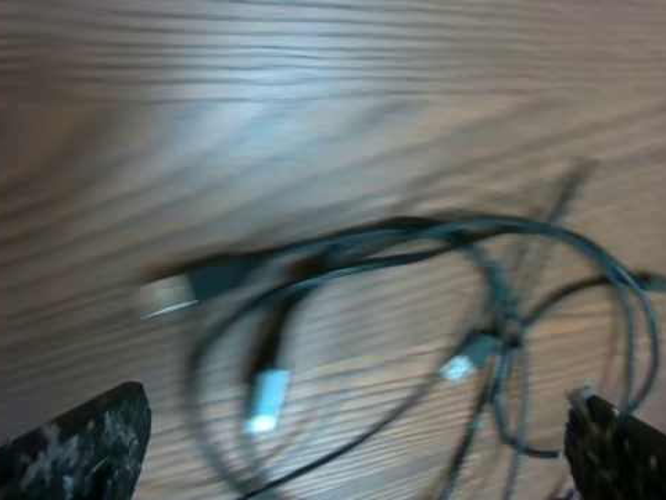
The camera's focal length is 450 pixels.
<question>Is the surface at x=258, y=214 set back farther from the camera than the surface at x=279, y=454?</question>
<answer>no</answer>
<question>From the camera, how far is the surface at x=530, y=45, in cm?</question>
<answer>20.6 centimeters</answer>
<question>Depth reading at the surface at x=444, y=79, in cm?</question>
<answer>19.7 centimeters</answer>
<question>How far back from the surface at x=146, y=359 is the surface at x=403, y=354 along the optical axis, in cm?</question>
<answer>4.1 centimeters</answer>
